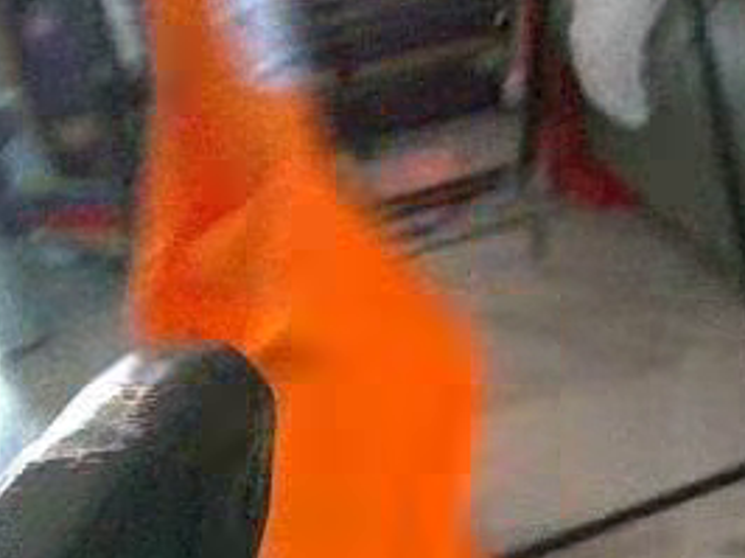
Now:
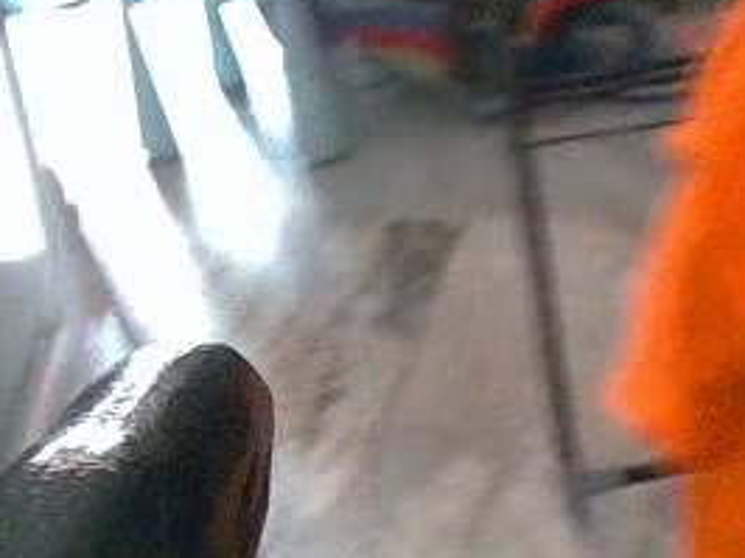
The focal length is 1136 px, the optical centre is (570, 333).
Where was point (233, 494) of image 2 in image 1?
on the gripper
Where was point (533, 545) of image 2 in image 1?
out of view
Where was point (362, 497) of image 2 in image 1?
out of view
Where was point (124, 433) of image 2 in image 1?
on the gripper
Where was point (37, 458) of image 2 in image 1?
on the gripper
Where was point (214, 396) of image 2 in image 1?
on the gripper
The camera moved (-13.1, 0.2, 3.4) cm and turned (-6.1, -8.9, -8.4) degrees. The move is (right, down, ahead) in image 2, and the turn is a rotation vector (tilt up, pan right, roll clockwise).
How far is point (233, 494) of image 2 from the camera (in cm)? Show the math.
In image 1: it moves with the camera, so can't triangulate
Depth ≈ 9.0 cm
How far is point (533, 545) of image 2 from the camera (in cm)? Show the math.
In image 1: out of view, so can't triangulate
Depth ≈ 99.9 cm
